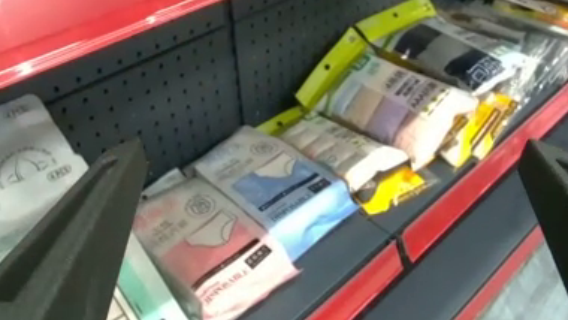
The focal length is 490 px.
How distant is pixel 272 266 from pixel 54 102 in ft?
1.024

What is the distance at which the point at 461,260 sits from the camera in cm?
103.5

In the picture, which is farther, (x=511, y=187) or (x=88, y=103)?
(x=511, y=187)

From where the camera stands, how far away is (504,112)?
0.702 m

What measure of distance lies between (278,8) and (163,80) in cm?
20.5

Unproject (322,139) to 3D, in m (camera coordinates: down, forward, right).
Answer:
(-0.027, 0.690, 0.053)

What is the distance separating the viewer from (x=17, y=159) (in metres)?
0.525

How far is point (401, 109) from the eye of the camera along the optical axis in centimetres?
69.1

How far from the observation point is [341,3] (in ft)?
2.671

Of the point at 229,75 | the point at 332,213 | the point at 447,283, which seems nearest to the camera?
the point at 332,213

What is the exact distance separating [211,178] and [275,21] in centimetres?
26.4

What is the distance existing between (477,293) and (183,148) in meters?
0.664

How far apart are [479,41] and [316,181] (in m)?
0.353

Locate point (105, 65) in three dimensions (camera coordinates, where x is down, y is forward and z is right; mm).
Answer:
(-112, 596, -212)

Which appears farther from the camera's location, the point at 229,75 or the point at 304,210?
the point at 229,75

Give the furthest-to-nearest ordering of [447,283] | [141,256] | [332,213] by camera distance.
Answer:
[447,283], [332,213], [141,256]

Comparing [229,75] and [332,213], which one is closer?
[332,213]

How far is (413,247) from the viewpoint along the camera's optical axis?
618mm

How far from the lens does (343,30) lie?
843mm

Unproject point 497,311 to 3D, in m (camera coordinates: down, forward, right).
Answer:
(0.344, 1.091, 0.482)

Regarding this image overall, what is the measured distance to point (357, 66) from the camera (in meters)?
0.764

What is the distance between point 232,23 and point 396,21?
0.940 ft

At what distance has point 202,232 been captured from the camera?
1.869 ft
